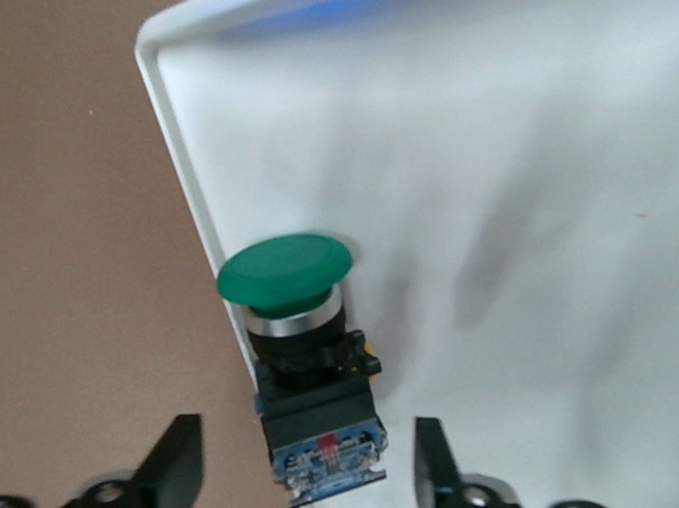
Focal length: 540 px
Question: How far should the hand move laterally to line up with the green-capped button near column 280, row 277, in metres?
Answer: 0.013 metres to the left.

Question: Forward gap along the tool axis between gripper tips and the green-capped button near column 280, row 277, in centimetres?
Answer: 3.5 centimetres.

